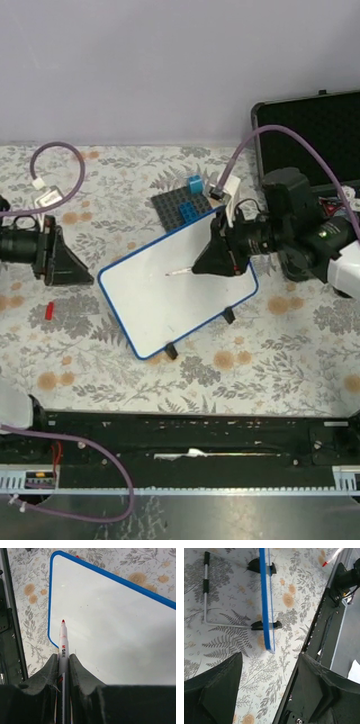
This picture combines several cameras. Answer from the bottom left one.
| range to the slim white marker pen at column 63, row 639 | 16cm |
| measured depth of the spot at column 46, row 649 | 41cm |
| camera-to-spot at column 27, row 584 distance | 47cm |
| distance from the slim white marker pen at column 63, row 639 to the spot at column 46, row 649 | 26cm |
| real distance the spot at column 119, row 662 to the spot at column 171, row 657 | 8cm |
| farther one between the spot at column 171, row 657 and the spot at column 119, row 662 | The spot at column 119, row 662 |
